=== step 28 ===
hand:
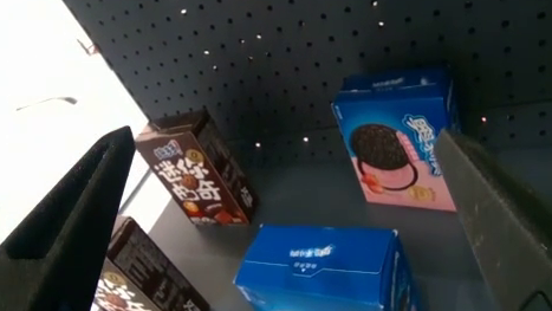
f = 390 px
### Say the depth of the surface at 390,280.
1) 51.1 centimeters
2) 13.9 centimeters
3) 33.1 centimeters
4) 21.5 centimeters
4) 21.5 centimeters

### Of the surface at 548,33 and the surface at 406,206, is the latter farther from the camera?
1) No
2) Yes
2) Yes

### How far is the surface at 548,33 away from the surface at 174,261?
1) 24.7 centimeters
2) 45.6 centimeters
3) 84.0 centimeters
2) 45.6 centimeters

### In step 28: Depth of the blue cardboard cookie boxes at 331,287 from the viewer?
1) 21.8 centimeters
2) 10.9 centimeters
1) 21.8 centimeters

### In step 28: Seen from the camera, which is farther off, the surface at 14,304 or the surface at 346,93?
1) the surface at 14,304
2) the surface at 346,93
2) the surface at 346,93

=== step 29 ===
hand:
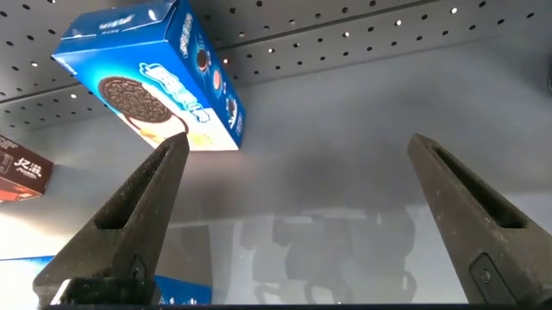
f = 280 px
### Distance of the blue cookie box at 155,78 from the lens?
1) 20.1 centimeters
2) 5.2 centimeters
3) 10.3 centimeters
1) 20.1 centimeters

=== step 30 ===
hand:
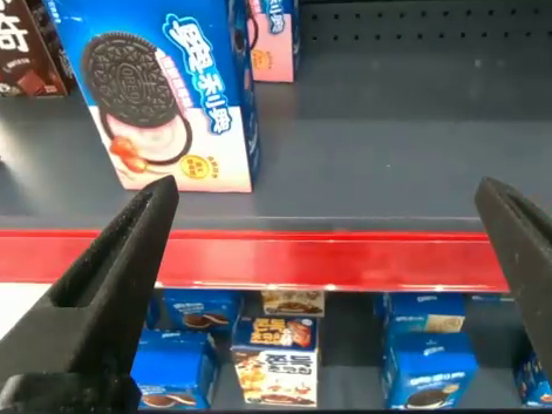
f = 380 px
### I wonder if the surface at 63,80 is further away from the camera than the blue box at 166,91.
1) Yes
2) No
1) Yes

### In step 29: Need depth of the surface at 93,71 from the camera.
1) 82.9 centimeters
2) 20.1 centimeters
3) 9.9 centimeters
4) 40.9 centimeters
2) 20.1 centimeters

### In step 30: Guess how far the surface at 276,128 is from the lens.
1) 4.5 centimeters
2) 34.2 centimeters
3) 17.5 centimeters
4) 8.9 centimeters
2) 34.2 centimeters

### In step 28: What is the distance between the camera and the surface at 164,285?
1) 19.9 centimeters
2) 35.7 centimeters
2) 35.7 centimeters

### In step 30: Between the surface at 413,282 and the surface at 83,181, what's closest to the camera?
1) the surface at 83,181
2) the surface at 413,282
2) the surface at 413,282

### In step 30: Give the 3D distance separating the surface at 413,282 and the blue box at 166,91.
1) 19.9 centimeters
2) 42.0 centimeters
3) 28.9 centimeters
1) 19.9 centimeters

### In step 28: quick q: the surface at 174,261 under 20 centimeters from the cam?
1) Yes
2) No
2) No

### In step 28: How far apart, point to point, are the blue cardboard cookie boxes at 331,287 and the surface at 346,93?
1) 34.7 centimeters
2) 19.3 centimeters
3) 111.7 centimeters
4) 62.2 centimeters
2) 19.3 centimeters

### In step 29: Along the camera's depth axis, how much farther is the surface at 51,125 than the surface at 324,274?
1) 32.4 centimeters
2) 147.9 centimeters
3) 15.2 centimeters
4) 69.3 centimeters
3) 15.2 centimeters

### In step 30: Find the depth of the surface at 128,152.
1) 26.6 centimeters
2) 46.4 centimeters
1) 26.6 centimeters

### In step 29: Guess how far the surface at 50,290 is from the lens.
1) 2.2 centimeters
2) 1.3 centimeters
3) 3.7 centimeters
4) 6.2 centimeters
4) 6.2 centimeters

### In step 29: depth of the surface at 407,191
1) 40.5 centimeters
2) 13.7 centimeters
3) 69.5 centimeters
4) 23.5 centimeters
4) 23.5 centimeters

